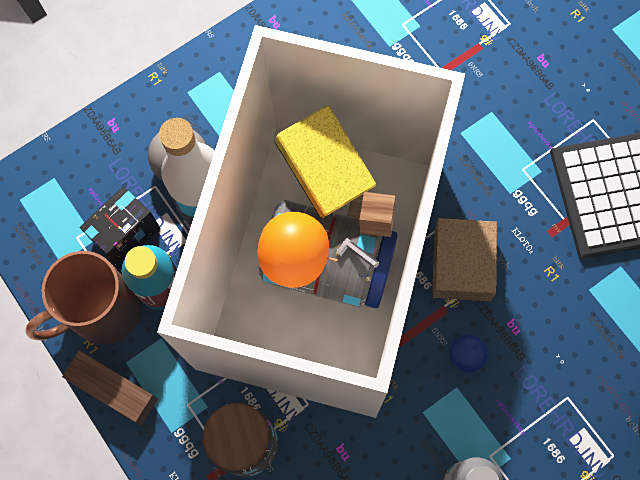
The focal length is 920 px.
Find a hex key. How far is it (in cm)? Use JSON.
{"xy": [357, 251], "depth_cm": 89.4}
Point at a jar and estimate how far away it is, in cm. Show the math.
Position in the image: (240, 439)
Edge pixels: (215, 465), (264, 415)
Apparent size = √((264 - 215)² + (465 - 415)²) = 70 px
Real size ≈ 6.4 cm
Distance = focal length × real size / apparent size = 920 × 6.4 / 70 = 84.1 cm
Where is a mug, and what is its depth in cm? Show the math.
Position in the image: (85, 299)
Edge pixels: (81, 335), (87, 251)
Apparent size = √((87 - 81)² + (335 - 251)²) = 84 px
Real size ≈ 8.5 cm
Distance = focal length × real size / apparent size = 920 × 8.5 / 84 = 93.1 cm
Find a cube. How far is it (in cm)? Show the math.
Position in the image: (377, 214)
Edge pixels: (374, 234), (379, 194)
Apparent size = √((379 - 374)² + (234 - 194)²) = 40 px
Real size ≈ 4.0 cm
Distance = focal length × real size / apparent size = 920 × 4.0 / 40 = 92.0 cm
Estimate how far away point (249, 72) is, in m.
0.842
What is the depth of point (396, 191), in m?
1.036
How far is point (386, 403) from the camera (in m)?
0.973
